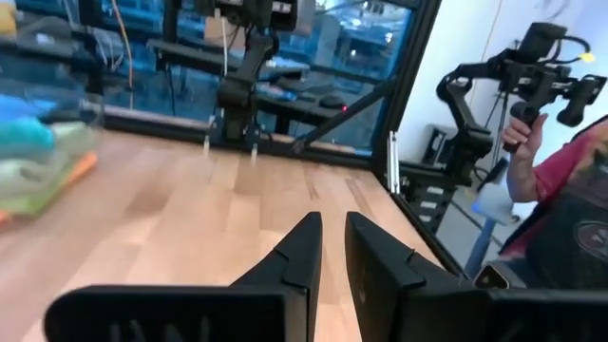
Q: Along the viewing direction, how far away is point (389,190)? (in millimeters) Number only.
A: 695
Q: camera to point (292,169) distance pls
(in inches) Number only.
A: 27.1
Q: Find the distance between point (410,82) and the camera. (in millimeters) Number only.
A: 709
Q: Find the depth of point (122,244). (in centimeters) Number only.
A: 36.7
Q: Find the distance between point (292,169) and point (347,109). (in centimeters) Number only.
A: 19.5
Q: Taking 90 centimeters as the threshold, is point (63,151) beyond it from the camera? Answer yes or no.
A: no
